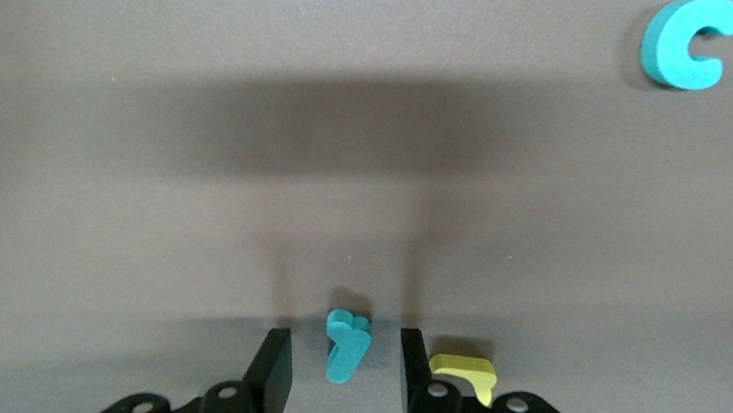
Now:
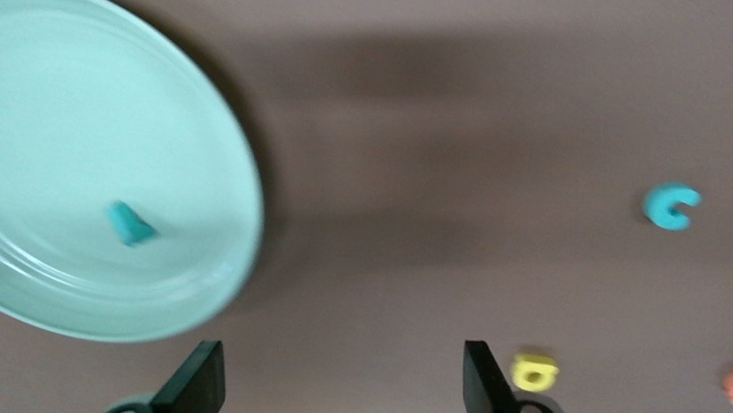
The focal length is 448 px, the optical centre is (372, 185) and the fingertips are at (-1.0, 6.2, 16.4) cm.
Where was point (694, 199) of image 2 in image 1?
[729, 16]
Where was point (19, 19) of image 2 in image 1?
out of view
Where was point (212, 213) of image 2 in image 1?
out of view
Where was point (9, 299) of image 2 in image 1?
out of view
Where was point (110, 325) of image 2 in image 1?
out of view
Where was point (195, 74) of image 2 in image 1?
out of view
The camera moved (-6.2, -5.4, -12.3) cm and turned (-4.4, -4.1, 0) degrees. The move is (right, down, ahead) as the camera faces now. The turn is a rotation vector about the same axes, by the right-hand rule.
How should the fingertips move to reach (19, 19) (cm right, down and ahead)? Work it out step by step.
Same point in image 1: out of view, so can't triangulate
Depth by eye ~ 20.5 cm
Right of the camera ~ -16.3 cm
Down from the camera ~ -7.7 cm
Offset = (right, down, depth) - fingertips = (-16.3, -7.7, 20.5) - (-1.0, 6.2, 16.4) = (-15.3, -13.9, 4.1) cm
Would closing now pinch that exact spot? no
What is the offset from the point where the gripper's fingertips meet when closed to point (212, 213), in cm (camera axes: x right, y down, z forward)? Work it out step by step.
Same point in image 1: out of view, so can't triangulate
Depth by eye ~ 24.5 cm
Right of the camera = (x - centre x) * depth / focal length = (212 - 372) * 24.5 / 448 = -8.8 cm
Down from the camera = (y - centre y) * depth / focal length = (213 - 185) * 24.5 / 448 = 1.5 cm
Offset = (right, down, depth) - fingertips = (-8.8, 1.5, 24.5) - (-1.0, 6.2, 16.4) = (-7.8, -4.7, 8.1) cm
Would closing now pinch that exact spot? no
